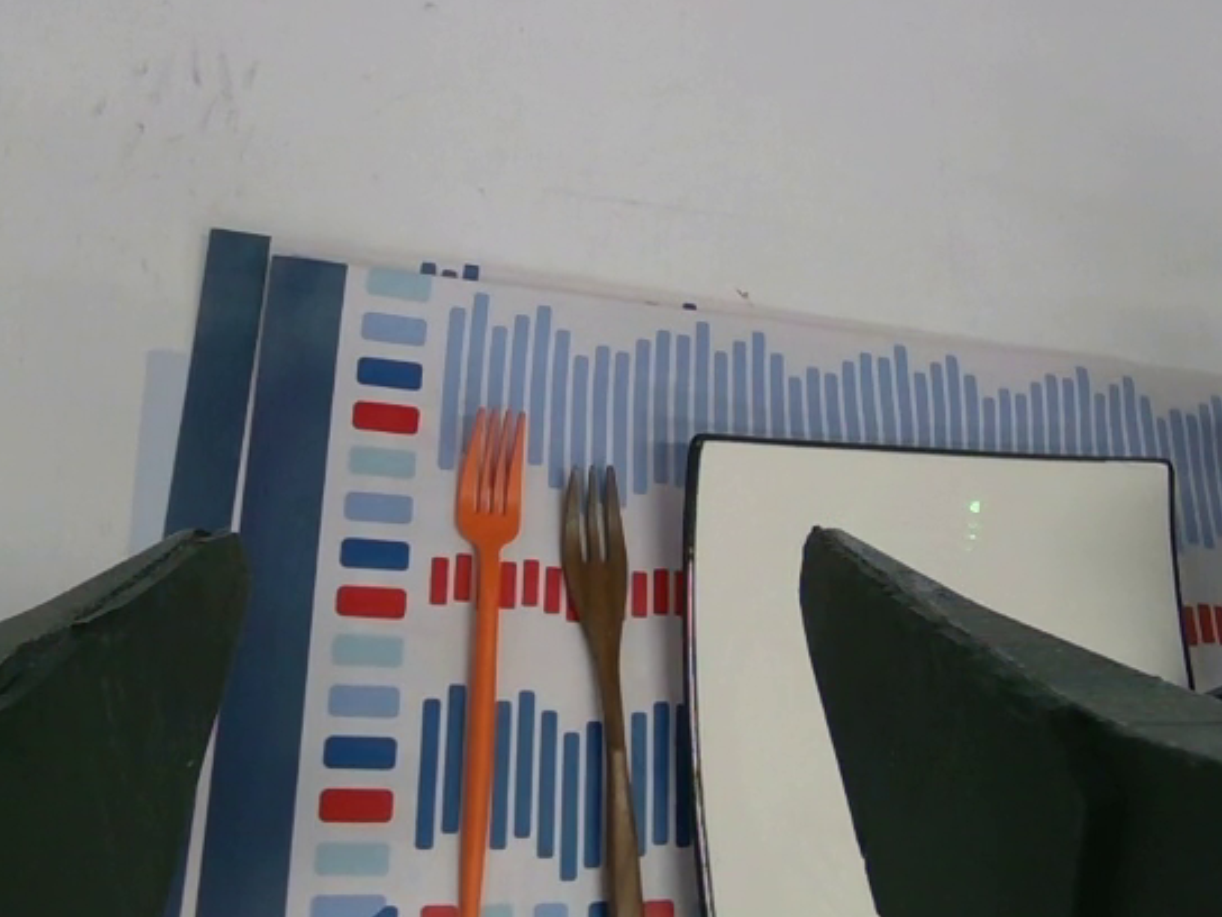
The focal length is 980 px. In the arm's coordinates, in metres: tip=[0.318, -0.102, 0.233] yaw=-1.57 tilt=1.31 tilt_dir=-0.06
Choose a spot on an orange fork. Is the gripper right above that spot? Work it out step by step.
Orange fork: at (481, 670)
Going straight down, the gripper lands at: (385, 722)
Error right in the picture ≈ 0.032 m
Error up in the picture ≈ 0.018 m
Picture right, in the arm's axes = (cos(yaw), sin(yaw)) = (cos(-1.57), sin(-1.57)) = (0.001, -1.000)
Picture up, in the arm's axes = (-sin(yaw), cos(yaw)) = (1.000, 0.001)
Move = error right · picture right + error up · picture up = 0.032 · (0.001, -1.000) + 0.018 · (1.000, 0.001) = (0.018, -0.032) m
Goal = tip + move = (0.318, -0.102) + (0.018, -0.032) = (0.336, -0.134) m
Distance to move = √(0.018² + (-0.032)²) = 0.037 m
Lined up (within 0.02 m)? 0.037 ≥ 0.02, so no
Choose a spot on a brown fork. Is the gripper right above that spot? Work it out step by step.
Brown fork: at (607, 670)
Going straight down, the gripper lands at: (385, 722)
Error right in the picture ≈ 0.077 m
Error up in the picture ≈ 0.020 m
Picture right, in the arm's axes = (cos(yaw), sin(yaw)) = (cos(-1.57), sin(-1.57)) = (0.001, -1.000)
Picture up, in the arm's axes = (-sin(yaw), cos(yaw)) = (1.000, 0.001)
Move = error right · picture right + error up · picture up = 0.077 · (0.001, -1.000) + 0.020 · (1.000, 0.001) = (0.020, -0.077) m
Goal = tip + move = (0.318, -0.102) + (0.020, -0.077) = (0.338, -0.179) m
Distance to move = √(0.020² + (-0.077)²) = 0.080 m
Lined up (within 0.02 m)? 0.080 ≥ 0.02, so no
